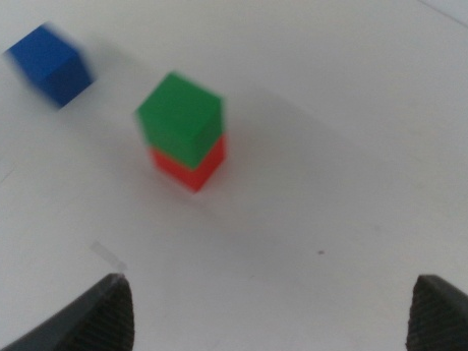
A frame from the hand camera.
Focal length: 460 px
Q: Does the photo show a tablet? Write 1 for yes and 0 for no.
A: 0
